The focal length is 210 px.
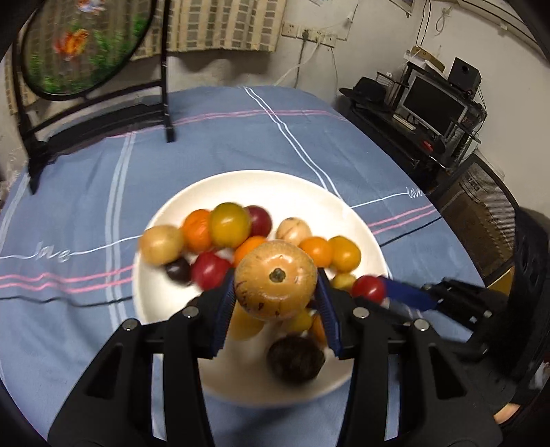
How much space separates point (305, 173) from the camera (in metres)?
0.321

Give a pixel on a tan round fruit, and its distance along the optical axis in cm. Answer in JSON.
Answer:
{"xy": [275, 279], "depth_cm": 9.9}

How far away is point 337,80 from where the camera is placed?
1072 mm

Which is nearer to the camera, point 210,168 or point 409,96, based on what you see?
point 210,168

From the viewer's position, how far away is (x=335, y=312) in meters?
0.079

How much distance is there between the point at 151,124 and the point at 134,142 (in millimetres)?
76

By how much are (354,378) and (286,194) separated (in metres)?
0.236

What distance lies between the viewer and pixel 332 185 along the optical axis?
0.316 m

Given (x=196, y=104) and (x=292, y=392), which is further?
(x=196, y=104)

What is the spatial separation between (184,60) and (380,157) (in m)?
0.933

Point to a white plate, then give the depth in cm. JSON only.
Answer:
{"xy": [309, 192], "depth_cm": 26.7}

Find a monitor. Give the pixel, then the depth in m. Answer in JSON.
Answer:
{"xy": [433, 103], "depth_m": 0.907}

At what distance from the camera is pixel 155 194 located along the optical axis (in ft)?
0.834

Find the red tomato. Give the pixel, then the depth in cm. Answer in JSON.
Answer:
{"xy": [367, 288], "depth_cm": 14.1}

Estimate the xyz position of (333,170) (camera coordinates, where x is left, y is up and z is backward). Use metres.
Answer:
(-0.099, 0.081, -0.339)

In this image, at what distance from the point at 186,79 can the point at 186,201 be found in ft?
3.028

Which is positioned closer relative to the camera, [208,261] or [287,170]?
[208,261]

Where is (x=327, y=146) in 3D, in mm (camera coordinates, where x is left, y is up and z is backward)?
(-101, 138, -381)

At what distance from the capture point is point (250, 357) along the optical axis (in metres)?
0.155

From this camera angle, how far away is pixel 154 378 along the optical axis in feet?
0.414

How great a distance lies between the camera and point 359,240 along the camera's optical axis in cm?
23.6
